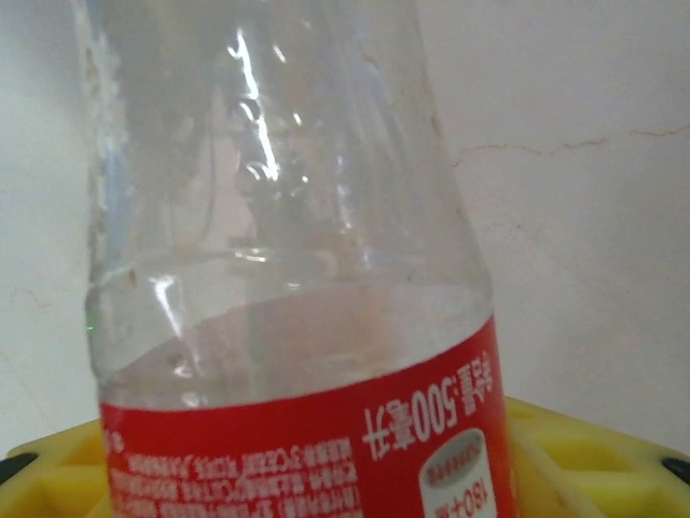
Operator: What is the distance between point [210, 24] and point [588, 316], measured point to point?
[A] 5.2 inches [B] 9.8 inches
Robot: B
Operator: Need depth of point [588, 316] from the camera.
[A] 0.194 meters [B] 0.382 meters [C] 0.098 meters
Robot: A
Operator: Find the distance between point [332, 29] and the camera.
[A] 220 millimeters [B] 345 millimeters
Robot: A
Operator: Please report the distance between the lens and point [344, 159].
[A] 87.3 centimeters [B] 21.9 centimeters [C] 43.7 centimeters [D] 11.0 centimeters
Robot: B
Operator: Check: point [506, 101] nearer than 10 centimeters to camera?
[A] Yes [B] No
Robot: B
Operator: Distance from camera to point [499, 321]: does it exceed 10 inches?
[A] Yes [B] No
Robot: B
